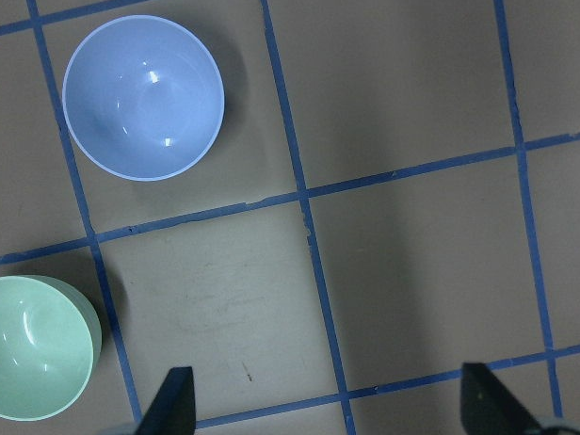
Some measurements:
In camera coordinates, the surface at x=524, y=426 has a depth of 10.9 centimetres.
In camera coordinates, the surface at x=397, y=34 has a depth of 46.2 centimetres.
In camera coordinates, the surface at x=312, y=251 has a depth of 48.8 centimetres.
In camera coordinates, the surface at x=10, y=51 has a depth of 47.1 centimetres.
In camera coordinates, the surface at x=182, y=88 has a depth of 46.1 centimetres.
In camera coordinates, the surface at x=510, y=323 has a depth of 49.1 centimetres.
